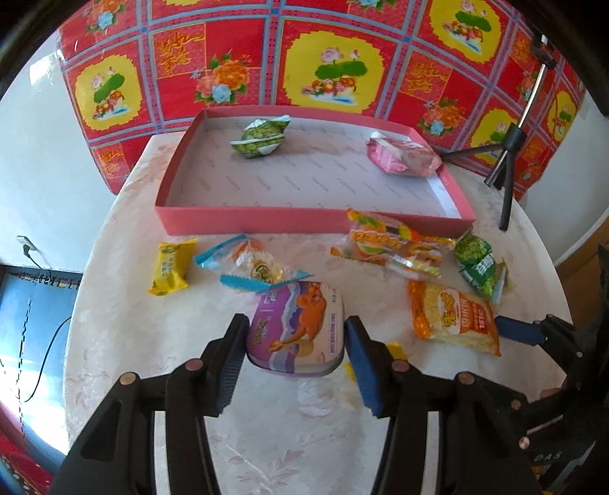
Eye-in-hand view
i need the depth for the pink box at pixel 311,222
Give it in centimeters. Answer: Roughly 16.4cm.
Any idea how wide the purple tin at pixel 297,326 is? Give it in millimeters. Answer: Roughly 45mm.
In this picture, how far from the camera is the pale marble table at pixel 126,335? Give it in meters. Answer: Roughly 0.119m.
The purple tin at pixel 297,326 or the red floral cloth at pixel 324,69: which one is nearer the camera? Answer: The purple tin.
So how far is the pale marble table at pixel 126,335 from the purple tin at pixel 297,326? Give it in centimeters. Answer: Roughly 11.5cm.
